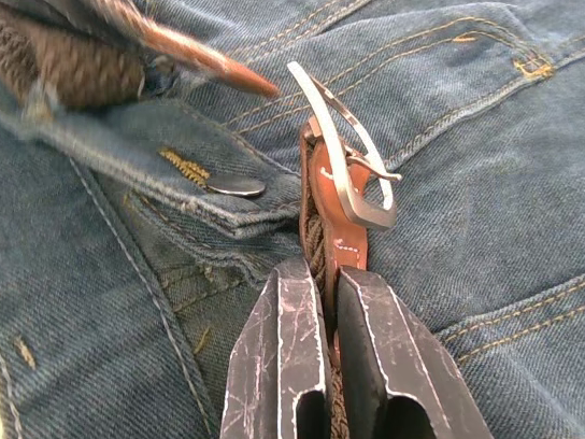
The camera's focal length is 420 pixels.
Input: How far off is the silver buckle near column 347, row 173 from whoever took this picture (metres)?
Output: 0.099m
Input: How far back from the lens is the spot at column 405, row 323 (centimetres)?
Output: 7.3cm
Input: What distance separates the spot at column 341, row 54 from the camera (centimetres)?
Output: 16.0cm
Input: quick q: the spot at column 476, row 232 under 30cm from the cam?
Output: yes
